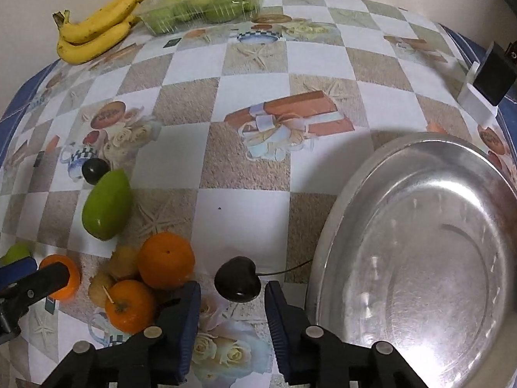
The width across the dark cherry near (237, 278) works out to 0.028 meters.
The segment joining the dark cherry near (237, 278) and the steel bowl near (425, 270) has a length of 0.135 meters.
